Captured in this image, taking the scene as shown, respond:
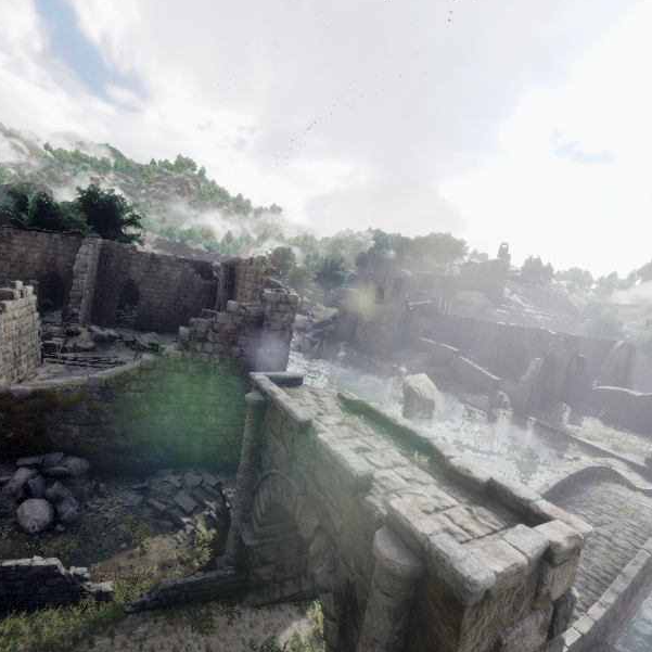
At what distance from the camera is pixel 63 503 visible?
33.5ft

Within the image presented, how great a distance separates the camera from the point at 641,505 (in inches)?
614

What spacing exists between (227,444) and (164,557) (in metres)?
4.74

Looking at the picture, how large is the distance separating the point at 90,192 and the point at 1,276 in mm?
27889

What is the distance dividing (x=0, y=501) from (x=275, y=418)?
846cm

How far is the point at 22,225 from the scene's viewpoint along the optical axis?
25.8 m

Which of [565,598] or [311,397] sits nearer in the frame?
[565,598]

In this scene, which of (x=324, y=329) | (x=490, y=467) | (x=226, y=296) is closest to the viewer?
(x=226, y=296)

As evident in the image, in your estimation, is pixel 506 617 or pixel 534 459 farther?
pixel 534 459

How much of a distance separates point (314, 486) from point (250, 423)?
317cm

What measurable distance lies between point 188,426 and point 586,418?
3829cm

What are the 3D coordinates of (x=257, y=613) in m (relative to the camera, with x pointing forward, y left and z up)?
(8.79, 1.73, -7.26)

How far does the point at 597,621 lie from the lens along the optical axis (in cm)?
1108

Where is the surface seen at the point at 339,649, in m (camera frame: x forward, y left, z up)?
(5.43, -0.20, -5.03)

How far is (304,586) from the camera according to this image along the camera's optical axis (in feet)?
31.8

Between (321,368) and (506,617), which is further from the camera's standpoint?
(321,368)

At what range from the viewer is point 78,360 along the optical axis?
18332 mm

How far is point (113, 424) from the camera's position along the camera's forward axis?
1229 centimetres

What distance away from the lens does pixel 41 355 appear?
17.0 m

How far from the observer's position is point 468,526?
4.97 meters

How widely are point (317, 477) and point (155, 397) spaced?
879 cm

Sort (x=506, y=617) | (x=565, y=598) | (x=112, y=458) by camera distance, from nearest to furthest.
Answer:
1. (x=506, y=617)
2. (x=565, y=598)
3. (x=112, y=458)

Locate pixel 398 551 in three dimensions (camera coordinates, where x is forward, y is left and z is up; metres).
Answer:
(4.29, -0.89, -2.77)
